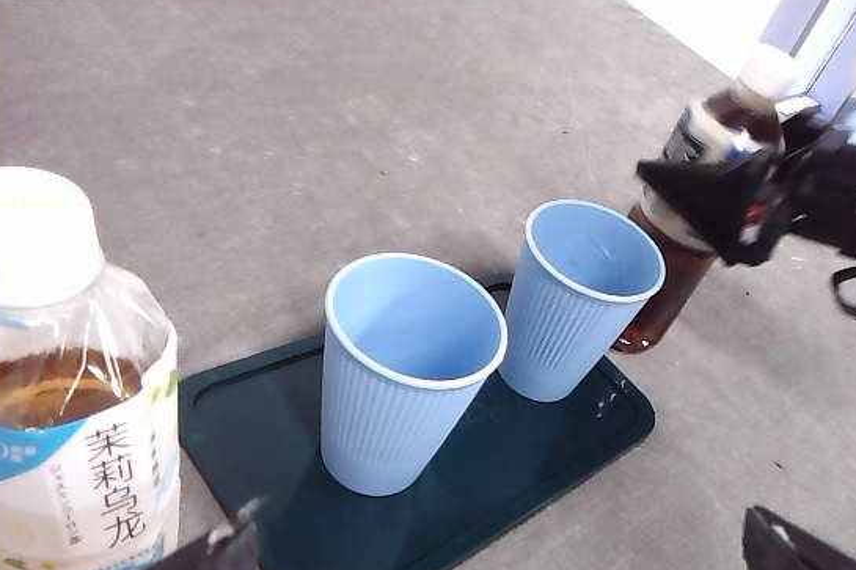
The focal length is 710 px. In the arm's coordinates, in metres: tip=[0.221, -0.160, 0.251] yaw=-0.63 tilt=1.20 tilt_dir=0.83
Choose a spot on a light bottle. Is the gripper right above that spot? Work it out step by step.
Light bottle: at (65, 407)
Spot straight below the gripper: below the picture
Gap right in the picture ≈ -0.100 m
Gap up in the picture ≈ 0.054 m
Picture right, in the arm's axes = (cos(yaw), sin(yaw)) = (cos(-0.63), sin(-0.63)) = (0.808, -0.589)
Picture up, in the arm's axes = (-sin(yaw), cos(yaw)) = (0.589, 0.808)
Move = gap right × picture right + gap up × picture up = -0.100 × (0.808, -0.589) + 0.054 × (0.589, 0.808) = (-0.049, 0.103) m
Goal = tip + move = (0.221, -0.160) + (-0.049, 0.103) = (0.172, -0.057) m
Length of the move = √((-0.049)² + 0.103²) = 0.114 m
Lined up (within 0.02 m)? 0.114 ≥ 0.02, so no
